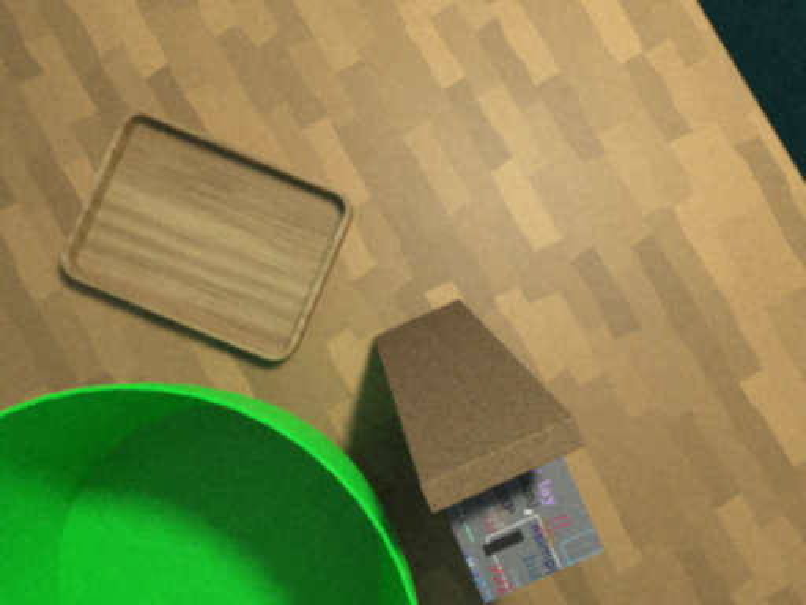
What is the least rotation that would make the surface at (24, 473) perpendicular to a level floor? 9°
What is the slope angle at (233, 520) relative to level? 0°
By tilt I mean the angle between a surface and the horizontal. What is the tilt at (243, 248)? 0°
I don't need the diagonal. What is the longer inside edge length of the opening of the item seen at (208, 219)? 14 cm
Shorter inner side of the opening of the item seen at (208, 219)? 10 cm
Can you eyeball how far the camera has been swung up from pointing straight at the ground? 3°
